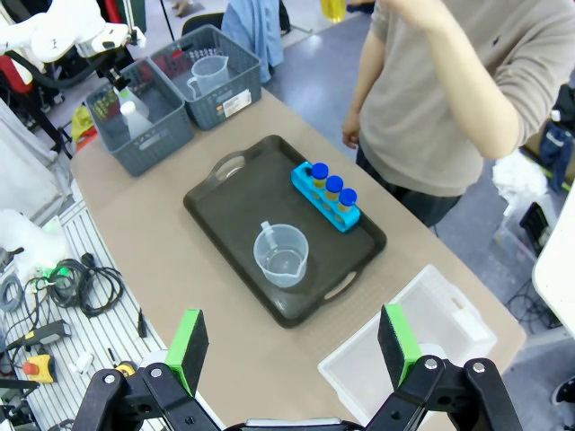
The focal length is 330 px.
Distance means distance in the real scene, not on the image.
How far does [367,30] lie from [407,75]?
2.327 meters

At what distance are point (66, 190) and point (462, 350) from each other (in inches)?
90.04

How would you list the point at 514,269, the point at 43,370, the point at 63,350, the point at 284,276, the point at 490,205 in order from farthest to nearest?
the point at 490,205, the point at 514,269, the point at 63,350, the point at 43,370, the point at 284,276

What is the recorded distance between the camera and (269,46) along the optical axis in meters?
1.782

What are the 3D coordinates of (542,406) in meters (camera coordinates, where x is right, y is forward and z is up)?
(1.403, 1.179, -1.020)

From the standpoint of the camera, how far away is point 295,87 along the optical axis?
6.996ft

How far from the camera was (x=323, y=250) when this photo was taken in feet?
2.226

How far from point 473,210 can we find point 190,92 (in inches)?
63.34

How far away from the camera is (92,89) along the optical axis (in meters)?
2.304

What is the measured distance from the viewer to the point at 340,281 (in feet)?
2.129

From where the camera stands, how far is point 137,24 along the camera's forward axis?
136.5 centimetres

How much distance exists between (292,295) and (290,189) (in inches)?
9.58

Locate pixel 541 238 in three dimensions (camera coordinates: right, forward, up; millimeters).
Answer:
(1327, 1345, -88)

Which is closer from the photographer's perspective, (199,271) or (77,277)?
(199,271)

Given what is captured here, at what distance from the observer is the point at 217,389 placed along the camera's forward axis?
57.5cm

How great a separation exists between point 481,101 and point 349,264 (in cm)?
41.3

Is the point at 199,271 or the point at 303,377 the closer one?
the point at 303,377

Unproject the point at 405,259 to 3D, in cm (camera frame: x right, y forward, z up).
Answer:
(25.0, 66.3, -8.2)

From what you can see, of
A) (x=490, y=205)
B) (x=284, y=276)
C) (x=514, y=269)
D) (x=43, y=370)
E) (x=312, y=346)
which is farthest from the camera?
(x=490, y=205)

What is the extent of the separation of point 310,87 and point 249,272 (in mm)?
1803

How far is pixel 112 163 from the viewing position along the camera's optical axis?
821 mm

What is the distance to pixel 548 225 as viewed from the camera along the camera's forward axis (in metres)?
1.348

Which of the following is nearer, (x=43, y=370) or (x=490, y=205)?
(x=43, y=370)
